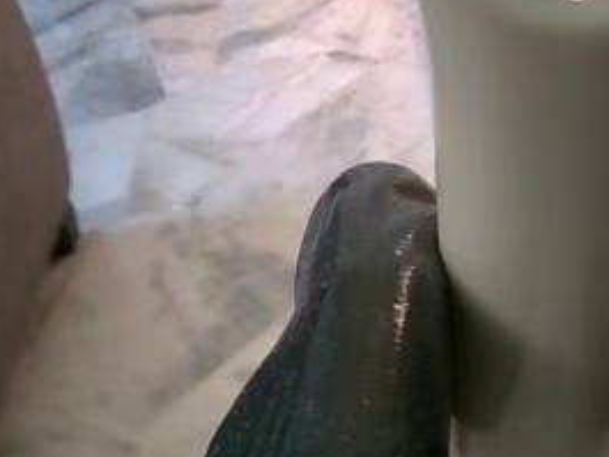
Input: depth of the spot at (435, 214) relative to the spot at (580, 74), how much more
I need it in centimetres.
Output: Around 2.4 cm.
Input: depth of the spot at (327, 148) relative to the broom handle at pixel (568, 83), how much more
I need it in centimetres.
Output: Around 141.9 cm.
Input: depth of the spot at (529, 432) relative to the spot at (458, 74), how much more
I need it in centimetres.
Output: Around 2.1 cm.
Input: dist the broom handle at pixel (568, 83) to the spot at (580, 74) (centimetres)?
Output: Around 0.1 cm.
